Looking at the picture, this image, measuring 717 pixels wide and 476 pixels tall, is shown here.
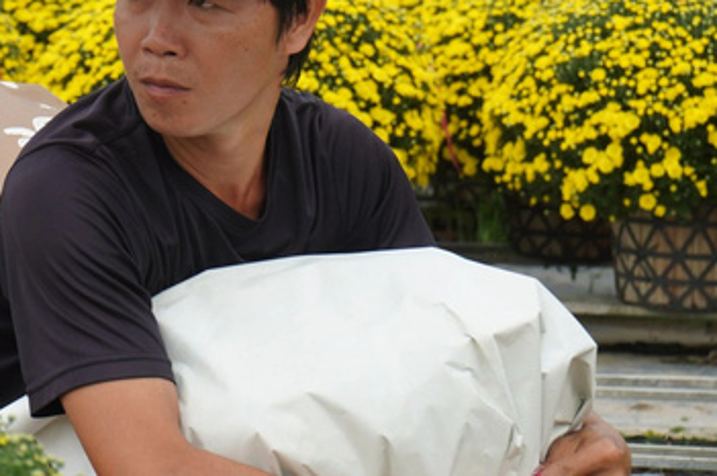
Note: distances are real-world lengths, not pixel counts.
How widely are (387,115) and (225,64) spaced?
7.12 feet

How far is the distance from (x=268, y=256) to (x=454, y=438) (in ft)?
1.44

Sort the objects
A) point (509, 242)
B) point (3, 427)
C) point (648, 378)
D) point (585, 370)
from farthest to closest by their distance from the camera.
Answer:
point (509, 242), point (648, 378), point (585, 370), point (3, 427)

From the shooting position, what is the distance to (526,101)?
4.35 metres

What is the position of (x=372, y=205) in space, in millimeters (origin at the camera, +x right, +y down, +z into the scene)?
(21, -48, 2421)

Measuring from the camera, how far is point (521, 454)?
2079 mm

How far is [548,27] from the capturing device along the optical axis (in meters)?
4.43

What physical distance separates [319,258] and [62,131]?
378 mm

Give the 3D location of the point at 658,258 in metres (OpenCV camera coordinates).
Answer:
(0.80, 0.05, 4.43)

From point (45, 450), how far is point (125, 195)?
0.34 m

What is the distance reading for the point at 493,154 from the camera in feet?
14.9

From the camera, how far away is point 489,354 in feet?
6.65

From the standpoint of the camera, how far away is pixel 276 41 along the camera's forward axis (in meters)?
2.21

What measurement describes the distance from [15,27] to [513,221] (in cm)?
162

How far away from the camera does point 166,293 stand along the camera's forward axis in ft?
6.91

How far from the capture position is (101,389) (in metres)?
1.92

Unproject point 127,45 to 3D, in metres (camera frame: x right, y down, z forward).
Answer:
(-0.30, -0.25, 2.13)

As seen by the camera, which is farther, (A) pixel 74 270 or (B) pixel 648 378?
(B) pixel 648 378

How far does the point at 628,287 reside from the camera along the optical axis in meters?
4.50

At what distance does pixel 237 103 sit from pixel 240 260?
216mm

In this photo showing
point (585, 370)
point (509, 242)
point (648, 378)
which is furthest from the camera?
point (509, 242)

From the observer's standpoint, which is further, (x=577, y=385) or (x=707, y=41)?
(x=707, y=41)

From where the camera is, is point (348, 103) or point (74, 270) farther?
point (348, 103)
